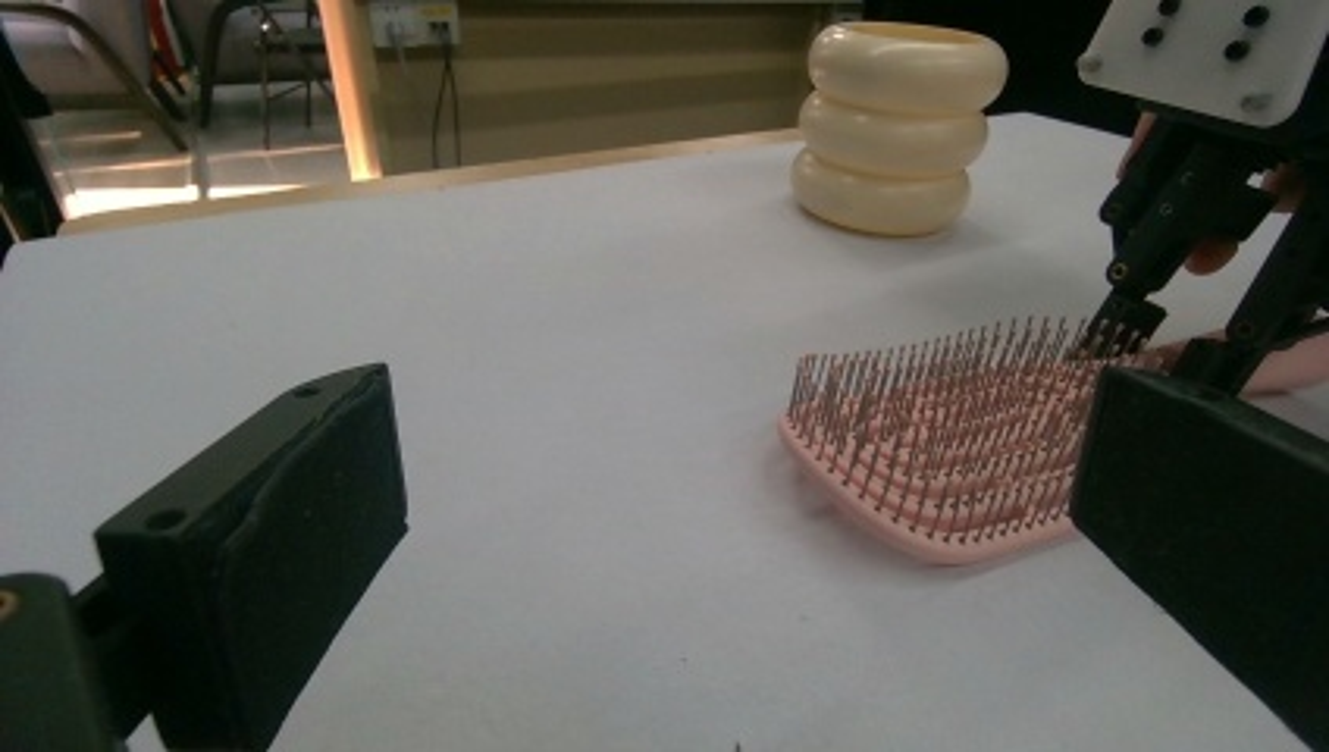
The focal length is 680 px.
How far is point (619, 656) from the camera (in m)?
0.162
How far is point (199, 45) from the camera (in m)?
3.003
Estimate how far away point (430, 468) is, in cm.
21.4
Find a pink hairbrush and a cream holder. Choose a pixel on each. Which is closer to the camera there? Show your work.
Pink hairbrush: at (948, 459), depth ≈ 21.0 cm
Cream holder: at (907, 79), depth ≈ 33.3 cm
Compare the depths: 21.0 < 33.3
Answer: pink hairbrush
